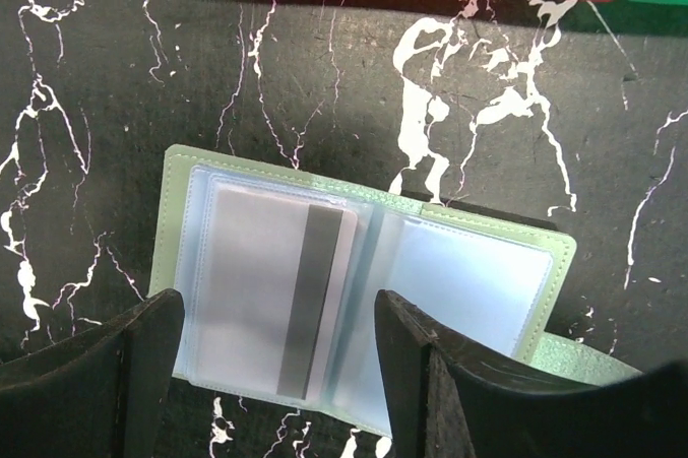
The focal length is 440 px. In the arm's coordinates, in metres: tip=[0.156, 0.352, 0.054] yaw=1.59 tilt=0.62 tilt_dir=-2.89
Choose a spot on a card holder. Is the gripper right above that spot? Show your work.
Card holder: at (284, 246)
Going straight down, the gripper lands at: (290, 272)
Offset right in the image ≈ -0.003 m
Offset up in the image ≈ 0.011 m
Image right, in the arm's axes = (cos(yaw), sin(yaw)) = (cos(1.59), sin(1.59)) = (-0.019, 1.000)
Image up, in the arm's axes = (-sin(yaw), cos(yaw)) = (-1.000, -0.019)
Move = offset right * image right + offset up * image up = -0.003 * (-0.019, 1.000) + 0.011 * (-1.000, -0.019) = (-0.011, -0.003) m
Goal = tip + move = (0.156, 0.352) + (-0.011, -0.003) = (0.145, 0.349) m
Length of the move = sqrt((-0.011)^2 + (-0.003)^2) = 0.011 m
Lined up (within 0.02 m)? 0.011 < 0.02, so yes
